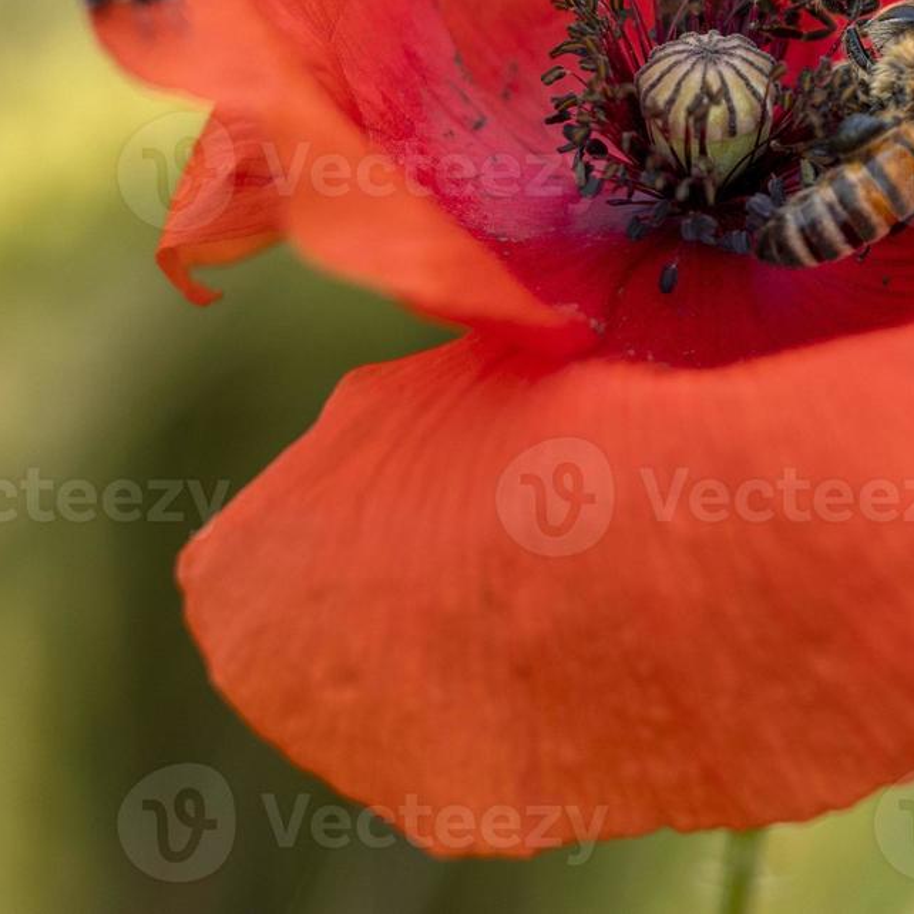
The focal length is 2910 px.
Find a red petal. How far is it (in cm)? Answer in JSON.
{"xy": [716, 605], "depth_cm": 12.5}
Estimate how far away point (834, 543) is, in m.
0.124
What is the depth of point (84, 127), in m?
0.192
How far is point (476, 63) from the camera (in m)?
0.174
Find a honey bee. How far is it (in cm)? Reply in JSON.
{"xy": [884, 138], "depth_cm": 14.2}
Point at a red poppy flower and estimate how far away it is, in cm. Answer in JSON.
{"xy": [736, 402], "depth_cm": 12.9}
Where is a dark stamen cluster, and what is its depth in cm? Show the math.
Position in the image: (648, 141)
Edges: (564, 40), (810, 174)
Span in pixels = sqrt((810 - 564)^2 + (174 - 40)^2) = 280 px
Physical span ≈ 1.6 cm
Depth = focal length * physical span / span in pixels = 2910 * 1.6 / 280 = 16.6 cm
